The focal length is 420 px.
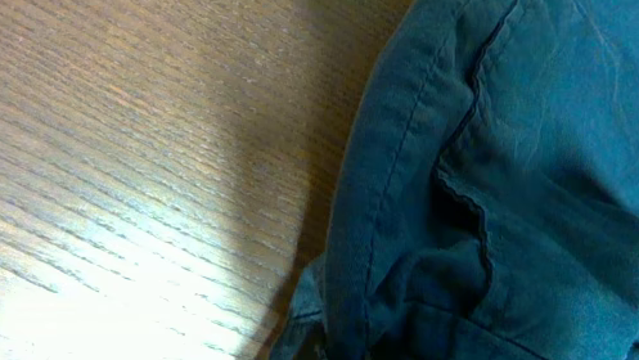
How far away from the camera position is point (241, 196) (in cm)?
17.7

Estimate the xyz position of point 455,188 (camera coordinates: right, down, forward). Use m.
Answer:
(0.061, 0.004, 0.182)

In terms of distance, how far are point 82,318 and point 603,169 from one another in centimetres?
24.6

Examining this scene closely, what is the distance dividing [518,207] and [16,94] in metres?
0.21

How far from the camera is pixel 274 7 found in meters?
0.18

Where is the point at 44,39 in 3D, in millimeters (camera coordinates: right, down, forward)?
(-102, -52, 163)

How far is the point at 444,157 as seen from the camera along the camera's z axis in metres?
0.18

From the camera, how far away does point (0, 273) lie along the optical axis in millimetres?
161

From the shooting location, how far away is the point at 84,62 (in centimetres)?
16.6

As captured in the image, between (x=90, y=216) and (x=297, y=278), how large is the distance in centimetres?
8.5

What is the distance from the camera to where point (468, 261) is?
0.18 meters

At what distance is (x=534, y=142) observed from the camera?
0.640 feet

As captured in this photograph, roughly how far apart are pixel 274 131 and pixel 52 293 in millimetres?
106

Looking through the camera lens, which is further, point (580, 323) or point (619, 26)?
point (619, 26)

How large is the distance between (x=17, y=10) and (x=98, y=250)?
0.304ft

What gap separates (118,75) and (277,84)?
0.06 meters

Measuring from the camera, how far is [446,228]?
186 mm

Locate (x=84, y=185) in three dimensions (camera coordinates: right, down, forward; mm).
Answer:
(-90, 2, 166)

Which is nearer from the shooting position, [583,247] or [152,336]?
[152,336]

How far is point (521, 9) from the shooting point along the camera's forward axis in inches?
7.49

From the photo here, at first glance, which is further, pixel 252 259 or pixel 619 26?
pixel 619 26
